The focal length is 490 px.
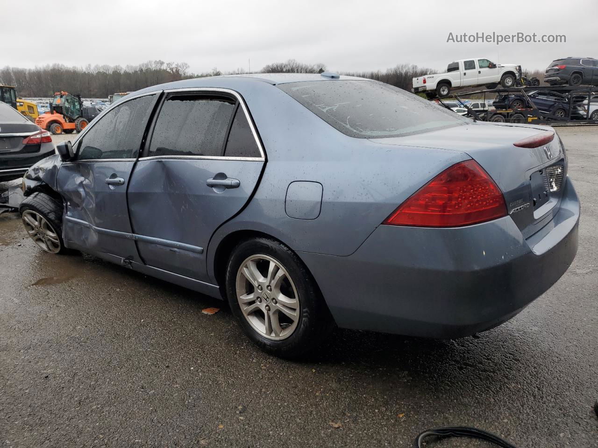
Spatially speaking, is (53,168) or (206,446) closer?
(206,446)

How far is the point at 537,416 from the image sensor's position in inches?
84.2

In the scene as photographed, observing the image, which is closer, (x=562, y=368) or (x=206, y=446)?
(x=206, y=446)

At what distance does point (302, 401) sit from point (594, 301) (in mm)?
2285

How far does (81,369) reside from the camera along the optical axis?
268 cm

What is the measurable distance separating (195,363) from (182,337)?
359 millimetres

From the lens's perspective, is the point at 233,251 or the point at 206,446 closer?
the point at 206,446

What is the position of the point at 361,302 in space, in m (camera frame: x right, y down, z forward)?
(0.29, 0.36, 2.23)

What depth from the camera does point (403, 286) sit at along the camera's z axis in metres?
2.08

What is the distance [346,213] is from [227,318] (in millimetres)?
1517

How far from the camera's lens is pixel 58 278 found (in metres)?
4.19

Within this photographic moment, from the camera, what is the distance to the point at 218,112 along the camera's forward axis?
2.93m

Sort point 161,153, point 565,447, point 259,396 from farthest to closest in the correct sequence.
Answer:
point 161,153 → point 259,396 → point 565,447

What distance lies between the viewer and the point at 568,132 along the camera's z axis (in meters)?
19.5

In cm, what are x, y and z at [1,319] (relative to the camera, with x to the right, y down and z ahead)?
(-207, 67, 338)

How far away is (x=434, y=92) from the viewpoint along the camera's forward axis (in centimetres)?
2856

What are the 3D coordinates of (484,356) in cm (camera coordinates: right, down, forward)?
(102, 73, 267)

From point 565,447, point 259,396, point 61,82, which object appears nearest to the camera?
point 565,447

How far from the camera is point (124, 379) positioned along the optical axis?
256 centimetres

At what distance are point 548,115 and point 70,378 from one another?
80.5 feet

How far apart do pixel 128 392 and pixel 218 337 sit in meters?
0.70

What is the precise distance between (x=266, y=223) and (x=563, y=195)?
1.67 meters

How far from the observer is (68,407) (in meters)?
2.34
